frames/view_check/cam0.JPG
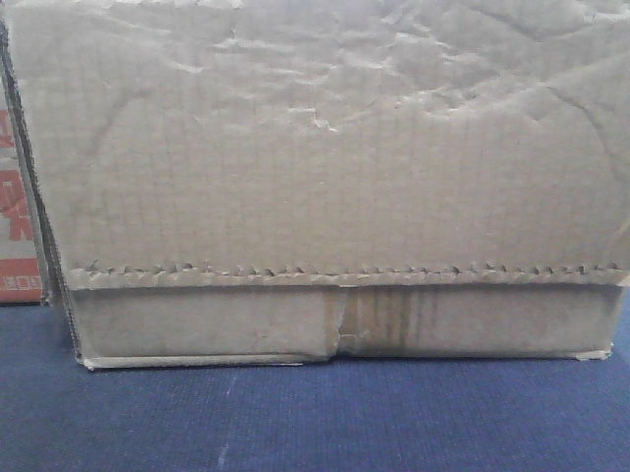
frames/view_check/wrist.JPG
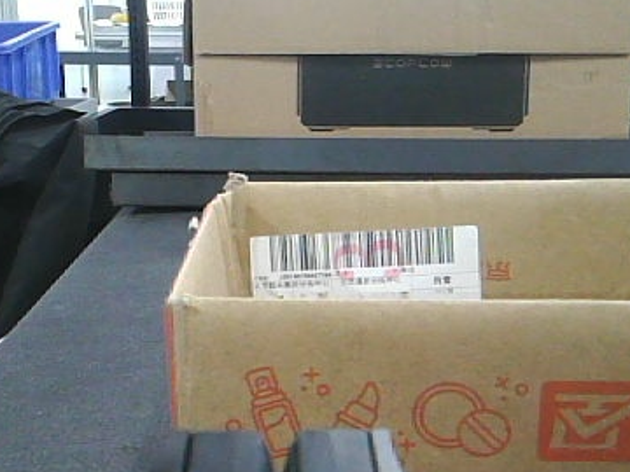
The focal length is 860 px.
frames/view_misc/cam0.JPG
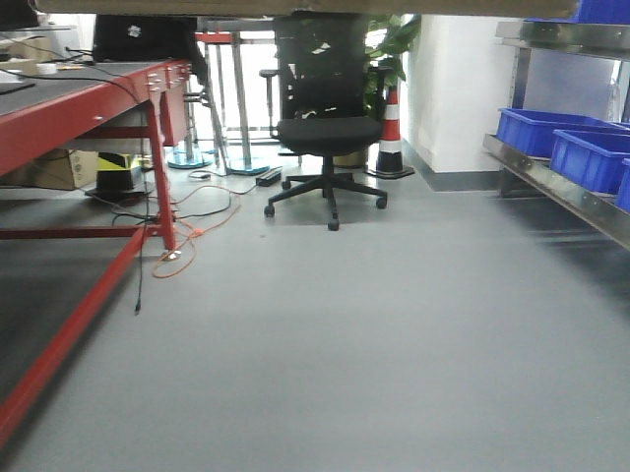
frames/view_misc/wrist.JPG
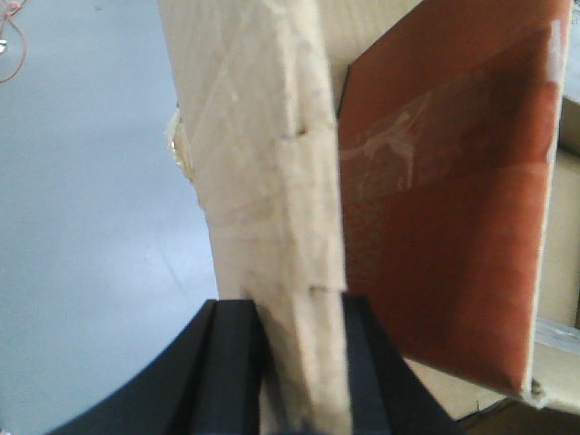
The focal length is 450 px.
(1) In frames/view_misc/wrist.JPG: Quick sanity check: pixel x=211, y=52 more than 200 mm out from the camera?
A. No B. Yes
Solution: A.
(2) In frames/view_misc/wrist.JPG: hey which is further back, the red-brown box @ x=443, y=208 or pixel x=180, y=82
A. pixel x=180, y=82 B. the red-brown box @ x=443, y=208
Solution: A.
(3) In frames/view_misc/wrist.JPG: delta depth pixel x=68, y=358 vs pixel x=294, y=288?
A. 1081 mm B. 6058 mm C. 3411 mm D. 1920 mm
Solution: A.
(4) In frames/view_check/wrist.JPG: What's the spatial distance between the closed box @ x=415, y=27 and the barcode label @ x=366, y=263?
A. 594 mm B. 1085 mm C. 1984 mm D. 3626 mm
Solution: A.
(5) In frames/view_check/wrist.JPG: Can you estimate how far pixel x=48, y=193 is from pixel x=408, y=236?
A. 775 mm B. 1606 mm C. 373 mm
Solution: A.
